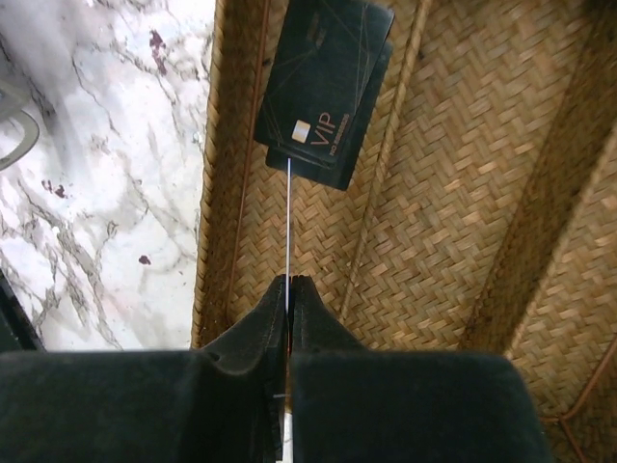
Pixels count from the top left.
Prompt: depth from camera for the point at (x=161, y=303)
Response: 296 millimetres

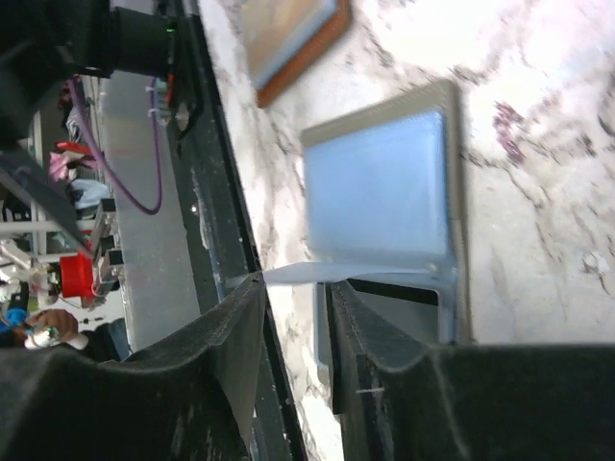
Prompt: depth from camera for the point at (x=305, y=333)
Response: 259 millimetres

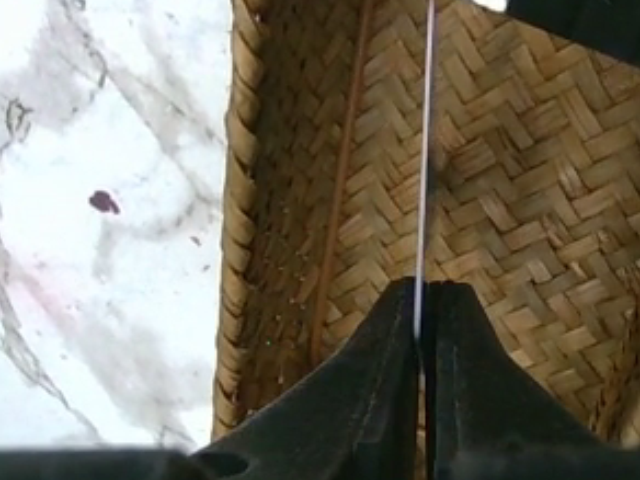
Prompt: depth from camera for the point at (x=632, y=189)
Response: 188 millimetres

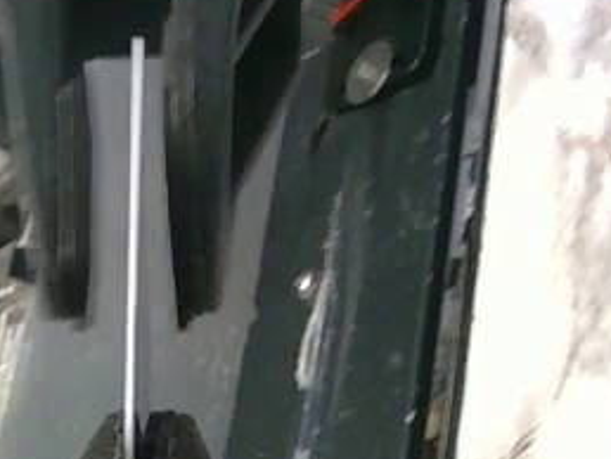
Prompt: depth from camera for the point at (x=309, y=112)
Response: 485 millimetres

